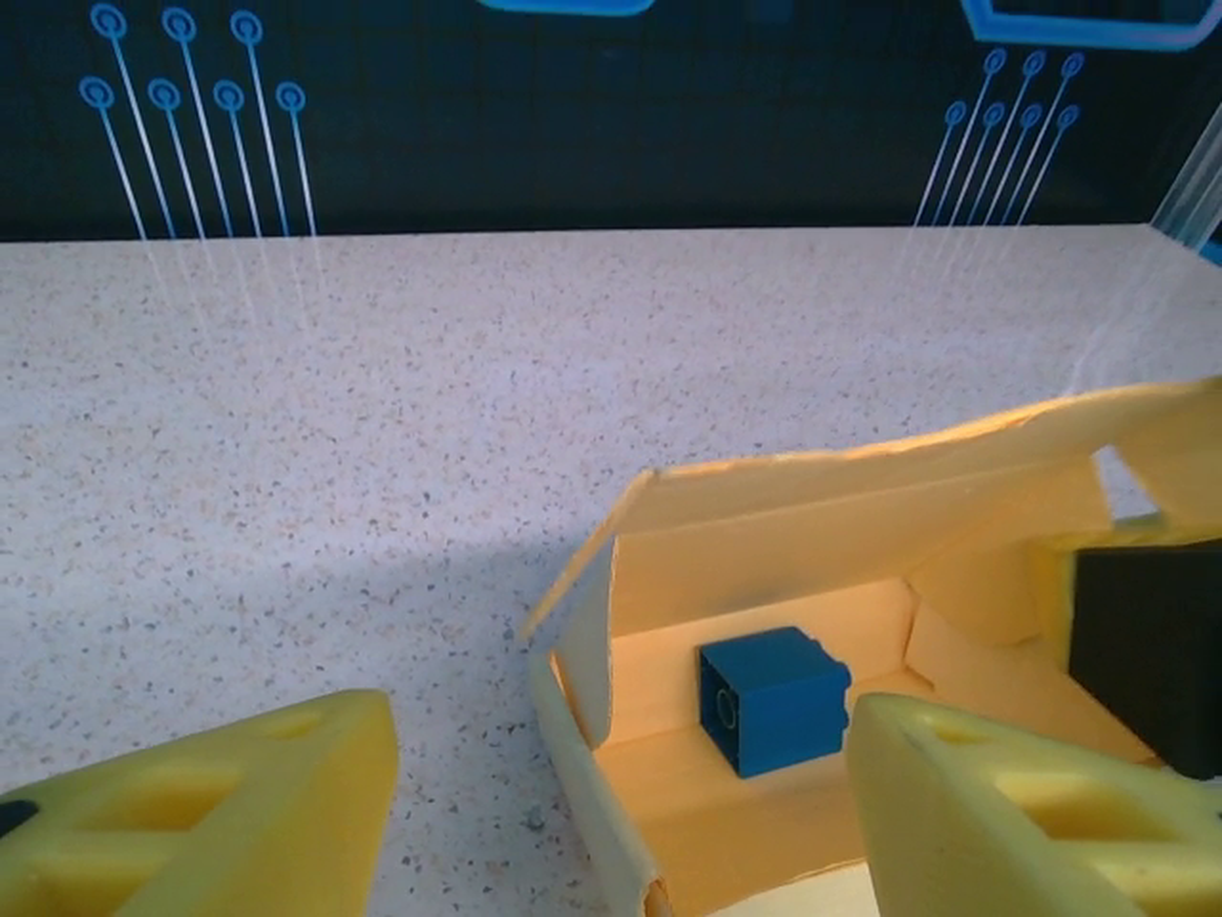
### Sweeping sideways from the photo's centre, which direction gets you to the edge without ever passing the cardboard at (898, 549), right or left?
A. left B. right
A

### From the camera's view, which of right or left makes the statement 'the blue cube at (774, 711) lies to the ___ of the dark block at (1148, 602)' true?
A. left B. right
A

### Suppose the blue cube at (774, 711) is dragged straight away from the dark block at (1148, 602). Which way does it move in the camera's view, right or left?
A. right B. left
B

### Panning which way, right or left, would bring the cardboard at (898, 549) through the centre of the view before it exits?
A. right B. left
A

